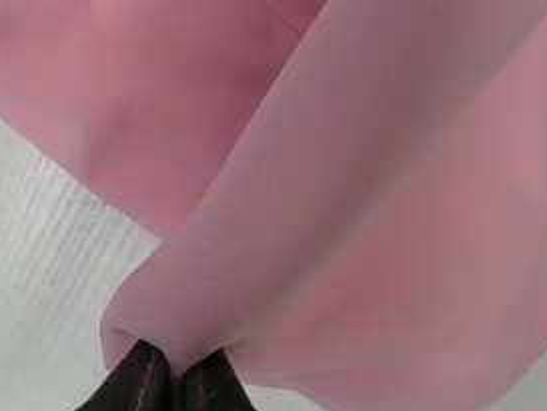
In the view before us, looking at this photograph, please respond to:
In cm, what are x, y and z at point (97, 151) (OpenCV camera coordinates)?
(-5.5, -1.7, 24.0)

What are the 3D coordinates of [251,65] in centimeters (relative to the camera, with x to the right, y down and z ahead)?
(-0.7, -4.1, 23.3)

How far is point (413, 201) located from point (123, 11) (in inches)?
3.93

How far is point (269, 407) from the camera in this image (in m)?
0.275

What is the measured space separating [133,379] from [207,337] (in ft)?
0.067

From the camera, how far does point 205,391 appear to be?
0.109m

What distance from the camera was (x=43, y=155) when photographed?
25.1 cm

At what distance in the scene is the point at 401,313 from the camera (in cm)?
22.9

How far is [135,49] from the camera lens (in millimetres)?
232

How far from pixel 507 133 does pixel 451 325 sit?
5.8cm

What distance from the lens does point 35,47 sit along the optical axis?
0.753ft

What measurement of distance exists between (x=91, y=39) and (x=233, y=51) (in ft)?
0.137

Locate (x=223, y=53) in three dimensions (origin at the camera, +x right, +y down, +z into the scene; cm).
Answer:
(-1.5, -4.4, 23.3)

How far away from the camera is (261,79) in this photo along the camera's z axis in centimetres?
23.4

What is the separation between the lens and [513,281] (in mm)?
241

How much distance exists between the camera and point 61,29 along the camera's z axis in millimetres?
229
